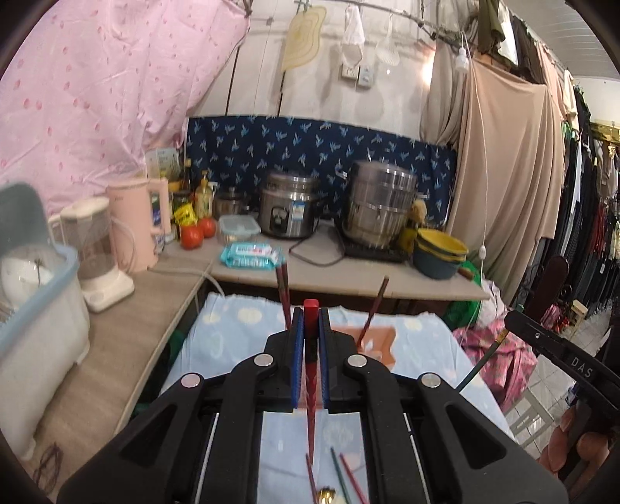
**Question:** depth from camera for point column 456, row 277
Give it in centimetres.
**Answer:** The distance between the lens and point column 456, row 277 is 90.2 centimetres.

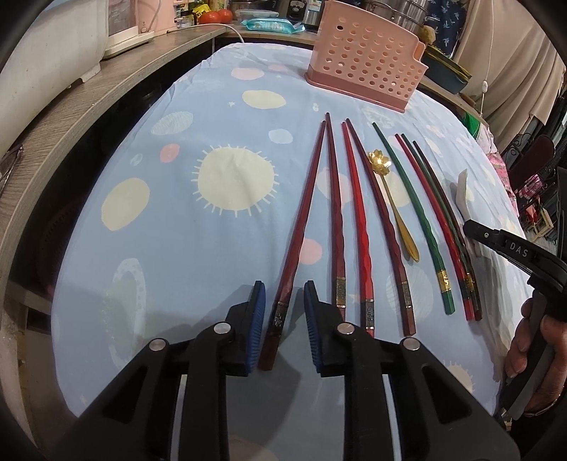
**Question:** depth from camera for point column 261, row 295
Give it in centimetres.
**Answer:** The distance between the lens and point column 261, row 295 is 10.8 centimetres.

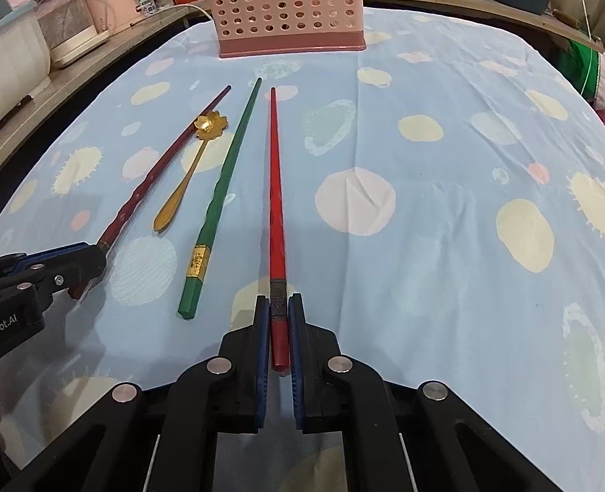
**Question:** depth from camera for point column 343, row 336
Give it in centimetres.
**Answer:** The distance between the lens and point column 343, row 336 is 12.6 centimetres.

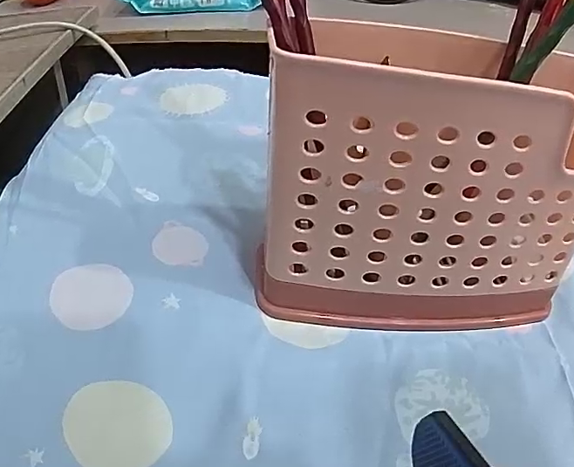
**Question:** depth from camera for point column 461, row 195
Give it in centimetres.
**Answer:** The distance between the lens and point column 461, row 195 is 24.0 centimetres.

